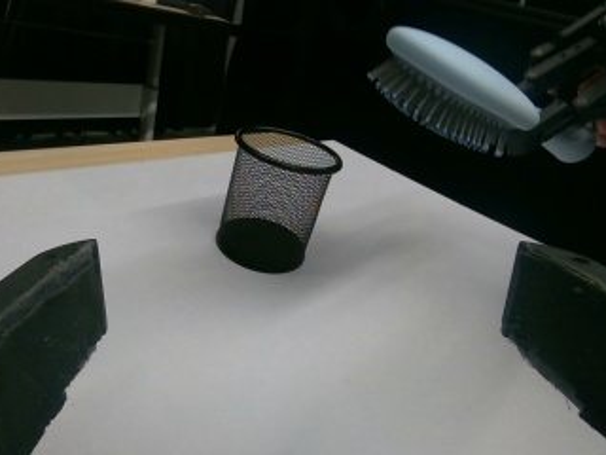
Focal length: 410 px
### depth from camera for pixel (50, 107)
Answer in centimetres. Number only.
150.8

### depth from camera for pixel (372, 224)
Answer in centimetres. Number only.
49.4

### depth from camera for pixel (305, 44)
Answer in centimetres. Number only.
160.2

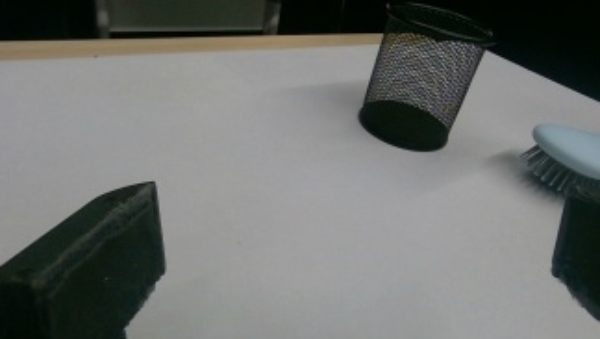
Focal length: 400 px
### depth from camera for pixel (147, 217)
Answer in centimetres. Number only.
8.1

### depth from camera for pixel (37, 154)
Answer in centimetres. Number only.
24.6

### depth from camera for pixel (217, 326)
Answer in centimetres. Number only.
17.6

